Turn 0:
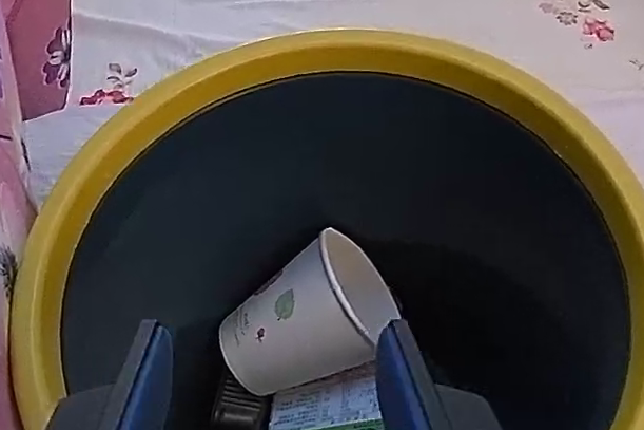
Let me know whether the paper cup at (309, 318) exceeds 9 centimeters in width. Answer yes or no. No
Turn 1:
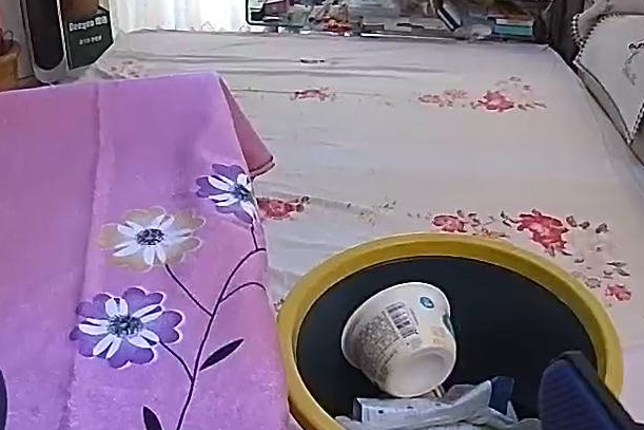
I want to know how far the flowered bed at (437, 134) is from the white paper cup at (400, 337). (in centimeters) Approximately 135.9 centimeters
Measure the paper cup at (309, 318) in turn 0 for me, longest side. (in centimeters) Approximately 10.0 centimeters
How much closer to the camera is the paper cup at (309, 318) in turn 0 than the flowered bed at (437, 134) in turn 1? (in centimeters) 142.8 centimeters
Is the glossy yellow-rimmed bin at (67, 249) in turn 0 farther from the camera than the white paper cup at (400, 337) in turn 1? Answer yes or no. No
